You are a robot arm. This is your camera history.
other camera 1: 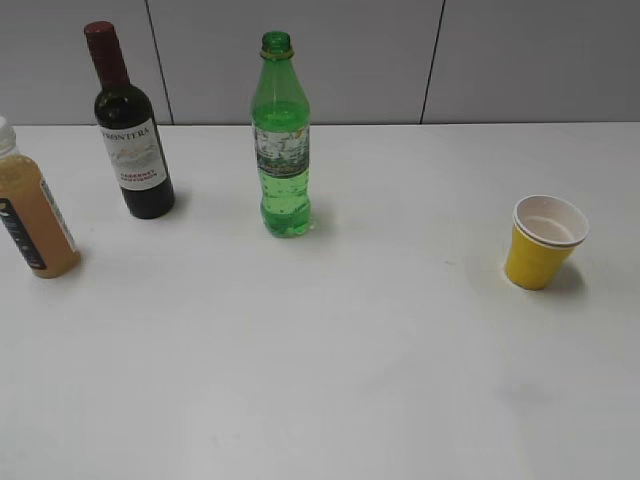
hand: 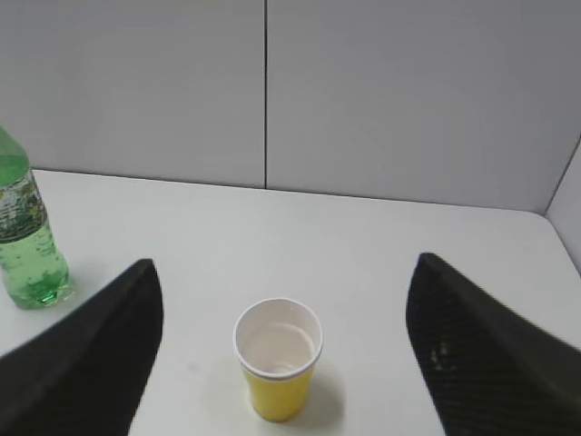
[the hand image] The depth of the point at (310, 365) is 32.3 cm.
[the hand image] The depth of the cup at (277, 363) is 40.3 cm.
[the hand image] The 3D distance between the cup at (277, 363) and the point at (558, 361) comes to 35.5 cm.
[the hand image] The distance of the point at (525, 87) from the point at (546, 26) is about 6.8 cm.
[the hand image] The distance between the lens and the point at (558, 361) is 7.3 cm.
